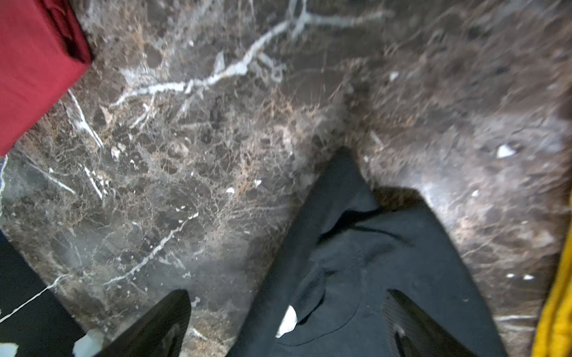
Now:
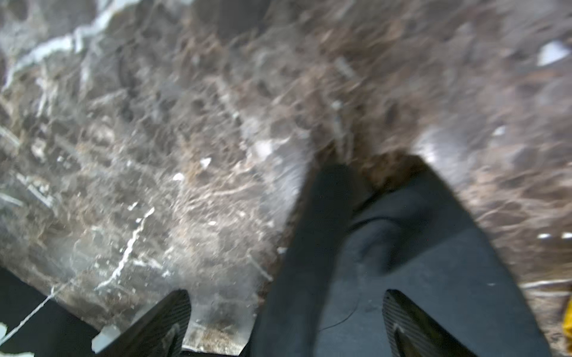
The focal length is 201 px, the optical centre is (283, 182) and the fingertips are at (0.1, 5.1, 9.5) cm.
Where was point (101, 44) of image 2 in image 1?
[205, 92]
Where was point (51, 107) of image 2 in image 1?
[145, 124]
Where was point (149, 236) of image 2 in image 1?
[185, 236]
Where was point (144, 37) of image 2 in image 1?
[239, 94]
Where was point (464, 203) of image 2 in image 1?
[452, 241]
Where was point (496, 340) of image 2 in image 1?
out of view
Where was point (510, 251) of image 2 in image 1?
[487, 285]
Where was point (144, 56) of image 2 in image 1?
[235, 105]
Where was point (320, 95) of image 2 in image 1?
[355, 151]
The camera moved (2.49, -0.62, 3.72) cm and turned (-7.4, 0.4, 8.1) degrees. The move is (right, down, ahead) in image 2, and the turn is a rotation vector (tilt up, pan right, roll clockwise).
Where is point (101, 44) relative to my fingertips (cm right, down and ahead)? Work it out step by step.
In image 1: (205, 92)
Lens distortion: small
With the camera's turn undone = (205, 92) rotated by (7.4, -0.4, -8.1) degrees = (183, 72)
Parallax in x = 183 - 101 = 82 px
Pixels from centre = 183 - 283 = -100 px
Depth = (focal length × move right - pixels from centre × move ahead) / parallax = (201 × 2.49 - (-100) × 3.72) / 82 = (500.49 - (-372)) / 82 = 872.49 / 82 = 10.6 cm
Right of the camera ≈ -9.6 cm
Down from the camera ≈ -6.9 cm
From the fingertips = (right, down, depth) - fingertips = (-9.6, -6.9, 10.6) - (0.1, 5.1, 9.5) = (-9.7, -12.0, 1.1) cm
Between the fingers? no
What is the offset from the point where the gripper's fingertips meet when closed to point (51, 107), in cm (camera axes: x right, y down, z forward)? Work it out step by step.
In image 1: (145, 124)
Lens distortion: small
With the camera's turn undone = (145, 124) rotated by (7.4, -0.4, -8.1) degrees = (128, 116)
Parallax in x = 128 - 51 = 77 px
Pixels from centre = 128 - 283 = -155 px
Depth = (focal length × move right - pixels from centre × move ahead) / parallax = (201 × 2.49 - (-155) × 3.72) / 77 = (500.49 - (-576.6)) / 77 = 1077.09 / 77 = 14.0 cm
Right of the camera ≈ -16.2 cm
Down from the camera ≈ -4.9 cm
From the fingertips = (right, down, depth) - fingertips = (-16.2, -4.9, 14.0) - (0.1, 5.1, 9.5) = (-16.3, -10.0, 4.5) cm
Between the fingers? no
